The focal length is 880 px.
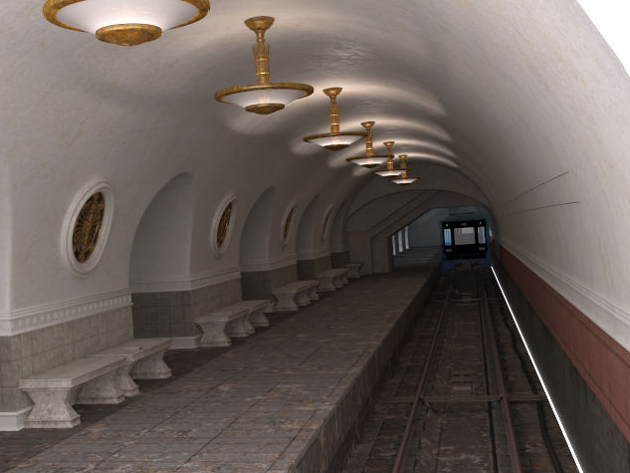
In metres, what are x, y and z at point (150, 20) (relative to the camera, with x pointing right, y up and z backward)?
(-0.96, 1.27, -5.11)

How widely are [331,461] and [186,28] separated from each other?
494cm

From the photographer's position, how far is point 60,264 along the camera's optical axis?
9979mm

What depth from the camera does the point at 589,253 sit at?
724 centimetres

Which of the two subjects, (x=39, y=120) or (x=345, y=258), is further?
(x=345, y=258)

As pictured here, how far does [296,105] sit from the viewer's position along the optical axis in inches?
565

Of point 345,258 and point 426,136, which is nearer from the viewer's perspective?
point 426,136

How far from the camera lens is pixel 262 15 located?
8.71 m

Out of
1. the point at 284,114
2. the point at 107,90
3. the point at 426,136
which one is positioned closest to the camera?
the point at 107,90

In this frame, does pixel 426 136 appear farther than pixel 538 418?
Yes

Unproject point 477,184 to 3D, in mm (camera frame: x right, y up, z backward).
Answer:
(5348, 1718, -29740)

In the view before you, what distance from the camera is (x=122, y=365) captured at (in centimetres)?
1019

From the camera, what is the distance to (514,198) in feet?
51.4

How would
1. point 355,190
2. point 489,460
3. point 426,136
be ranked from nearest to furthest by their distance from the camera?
point 489,460 → point 426,136 → point 355,190

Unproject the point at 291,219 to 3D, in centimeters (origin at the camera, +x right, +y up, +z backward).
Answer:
(-62, 44, -2274)

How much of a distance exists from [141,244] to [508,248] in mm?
12356

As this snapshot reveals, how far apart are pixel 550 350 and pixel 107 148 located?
290 inches

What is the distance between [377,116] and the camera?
17.4 metres

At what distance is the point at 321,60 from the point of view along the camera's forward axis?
36.8 feet

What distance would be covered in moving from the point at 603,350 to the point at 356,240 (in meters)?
27.6

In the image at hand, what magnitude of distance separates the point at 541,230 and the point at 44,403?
658 centimetres

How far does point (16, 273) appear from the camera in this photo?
29.5 feet

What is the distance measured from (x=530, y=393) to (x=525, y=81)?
9.41 meters
